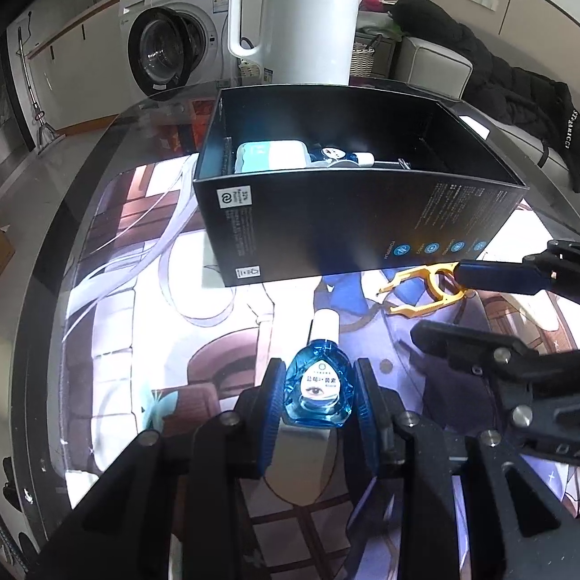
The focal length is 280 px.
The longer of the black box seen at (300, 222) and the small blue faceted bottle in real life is the black box.
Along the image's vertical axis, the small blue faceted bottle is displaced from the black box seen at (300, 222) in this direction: down.
